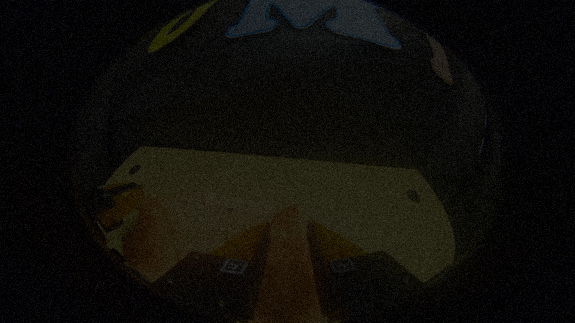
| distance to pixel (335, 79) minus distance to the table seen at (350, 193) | -6.4 cm |
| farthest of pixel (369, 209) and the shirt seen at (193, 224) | Pixel (369, 209) |
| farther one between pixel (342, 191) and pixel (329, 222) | Pixel (342, 191) |
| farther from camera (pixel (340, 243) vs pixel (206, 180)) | Pixel (206, 180) |
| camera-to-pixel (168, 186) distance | 23.7 cm |
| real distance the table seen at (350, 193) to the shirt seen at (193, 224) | 30.8 cm |
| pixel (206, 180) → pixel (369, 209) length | 34.8 cm |
